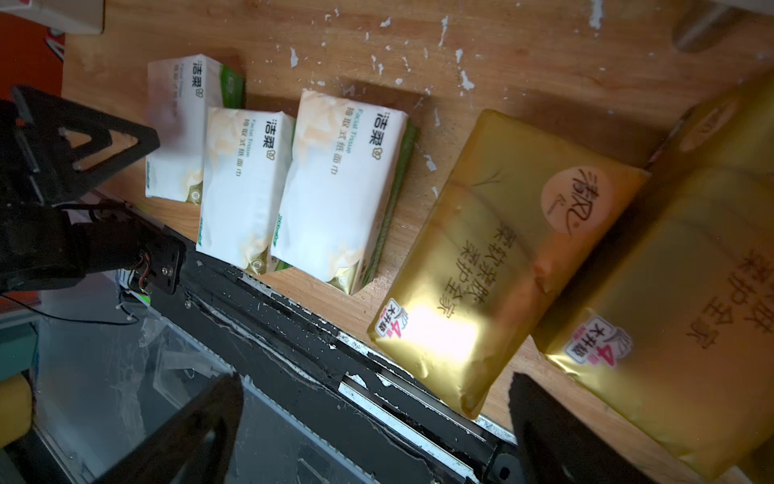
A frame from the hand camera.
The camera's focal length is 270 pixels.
if the hand moves 20 centimetres straight ahead, does it still fall short of the black base rail seen at [335, 336]
True or false? -> False.
